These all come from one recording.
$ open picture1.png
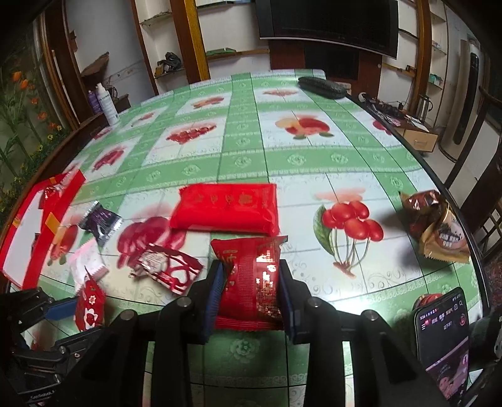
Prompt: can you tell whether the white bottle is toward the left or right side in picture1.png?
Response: Left.

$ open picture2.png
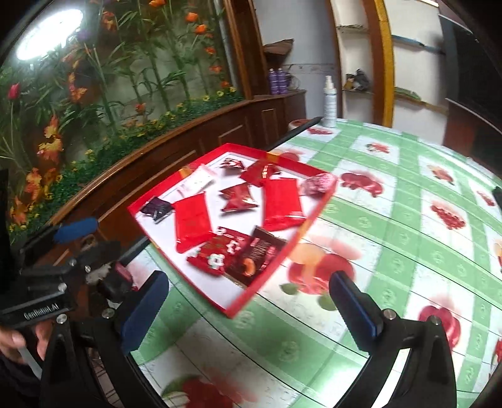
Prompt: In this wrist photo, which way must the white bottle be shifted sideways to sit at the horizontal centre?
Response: Left.

